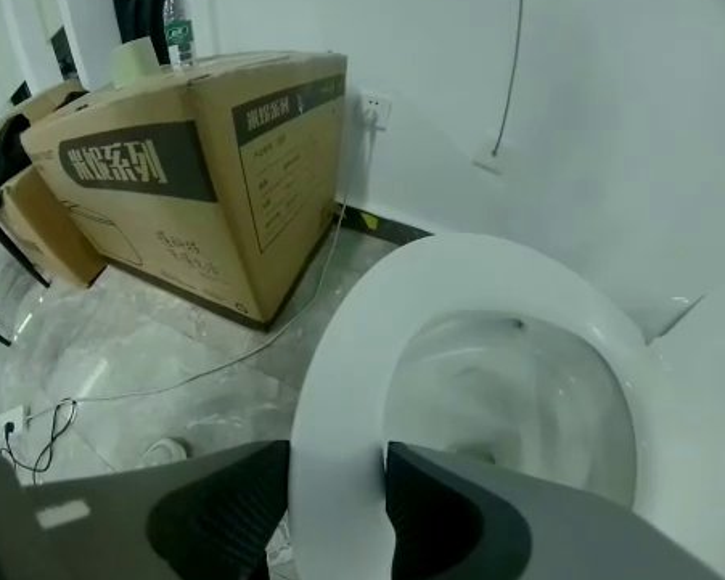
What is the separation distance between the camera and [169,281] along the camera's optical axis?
0.58 meters

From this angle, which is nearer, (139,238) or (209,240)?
(209,240)

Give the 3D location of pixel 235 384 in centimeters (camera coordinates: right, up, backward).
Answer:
(-30.6, -22.2, -50.6)

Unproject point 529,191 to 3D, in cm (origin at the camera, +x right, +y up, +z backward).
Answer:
(46.6, 28.6, -61.1)

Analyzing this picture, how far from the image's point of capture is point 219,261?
398mm

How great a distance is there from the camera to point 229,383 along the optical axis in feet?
1.66

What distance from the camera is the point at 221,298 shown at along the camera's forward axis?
1.759 ft

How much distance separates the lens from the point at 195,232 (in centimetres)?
34.9

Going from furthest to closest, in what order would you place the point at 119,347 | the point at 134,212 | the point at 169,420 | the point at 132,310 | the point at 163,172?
the point at 132,310
the point at 119,347
the point at 169,420
the point at 134,212
the point at 163,172

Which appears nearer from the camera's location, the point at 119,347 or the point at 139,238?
the point at 139,238

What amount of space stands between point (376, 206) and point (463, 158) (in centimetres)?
31.0

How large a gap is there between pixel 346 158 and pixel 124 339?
2.819ft

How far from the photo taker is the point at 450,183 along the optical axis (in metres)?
0.69

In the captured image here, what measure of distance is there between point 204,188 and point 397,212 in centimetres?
63.9

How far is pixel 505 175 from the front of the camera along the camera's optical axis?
2.006 feet

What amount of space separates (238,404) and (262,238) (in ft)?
1.24

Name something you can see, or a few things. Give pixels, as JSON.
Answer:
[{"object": "seat", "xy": [338, 405]}]

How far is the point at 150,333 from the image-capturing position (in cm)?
53.4
